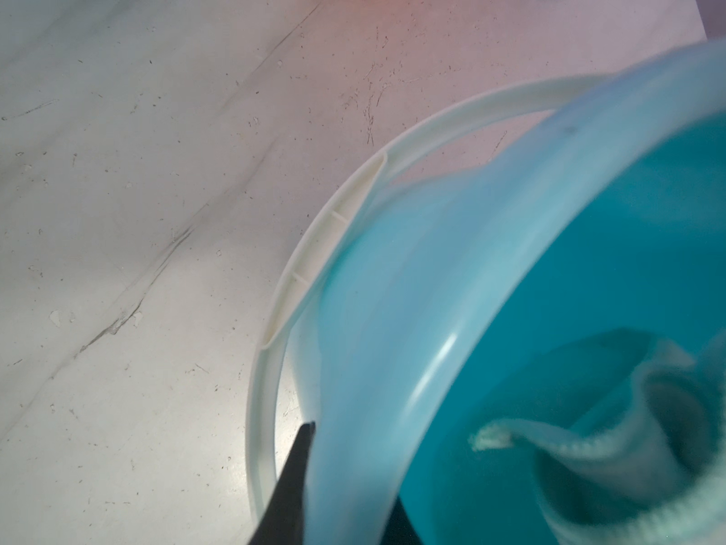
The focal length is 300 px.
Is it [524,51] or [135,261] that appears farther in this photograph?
[524,51]

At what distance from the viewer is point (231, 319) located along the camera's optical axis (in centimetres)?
24.5

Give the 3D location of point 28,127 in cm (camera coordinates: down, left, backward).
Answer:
(-10.2, 25.1, -20.8)

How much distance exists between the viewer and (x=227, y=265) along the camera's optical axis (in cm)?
24.5

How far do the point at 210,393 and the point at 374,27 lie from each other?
342 mm

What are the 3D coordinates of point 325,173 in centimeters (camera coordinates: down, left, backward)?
(-8.3, 3.5, -27.1)

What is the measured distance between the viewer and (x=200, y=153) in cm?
24.2

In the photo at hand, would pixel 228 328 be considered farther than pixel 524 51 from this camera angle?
No

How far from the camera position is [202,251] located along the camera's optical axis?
24.0cm

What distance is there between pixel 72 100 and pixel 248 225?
6.21 inches

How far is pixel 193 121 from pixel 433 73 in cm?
22.9

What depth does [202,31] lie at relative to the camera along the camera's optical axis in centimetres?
24.6

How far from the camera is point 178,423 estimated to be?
0.231m

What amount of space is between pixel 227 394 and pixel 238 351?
0.108 ft

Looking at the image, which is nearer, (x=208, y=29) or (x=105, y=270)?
(x=105, y=270)

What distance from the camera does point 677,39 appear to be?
0.405 meters

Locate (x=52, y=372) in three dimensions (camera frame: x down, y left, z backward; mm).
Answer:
(69, 229, -208)

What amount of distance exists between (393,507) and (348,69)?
12.26 inches

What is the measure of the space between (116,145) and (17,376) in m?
0.175

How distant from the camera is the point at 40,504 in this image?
20.4 centimetres

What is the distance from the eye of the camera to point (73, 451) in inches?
8.29
